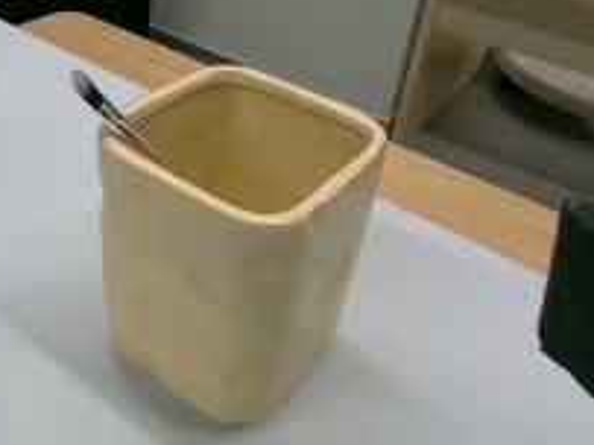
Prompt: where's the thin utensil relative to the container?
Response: It's standing in the container, leaning on the rim with its tip sticking out.

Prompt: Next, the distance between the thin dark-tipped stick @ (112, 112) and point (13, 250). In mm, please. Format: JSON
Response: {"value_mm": 142}

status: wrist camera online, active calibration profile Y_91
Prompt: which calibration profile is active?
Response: The active calibration profile is Y_91.

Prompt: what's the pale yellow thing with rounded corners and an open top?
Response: a ceramic cup or holder

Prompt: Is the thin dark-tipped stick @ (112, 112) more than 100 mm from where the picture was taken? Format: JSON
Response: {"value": true}

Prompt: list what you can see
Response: cream square container, thin dark-tipped utensil, table with white covering, black object at right edge

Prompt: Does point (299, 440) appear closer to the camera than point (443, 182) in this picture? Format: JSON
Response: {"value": true}

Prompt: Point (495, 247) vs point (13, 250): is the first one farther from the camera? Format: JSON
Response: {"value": true}

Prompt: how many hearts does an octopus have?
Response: An octopus has three hearts.

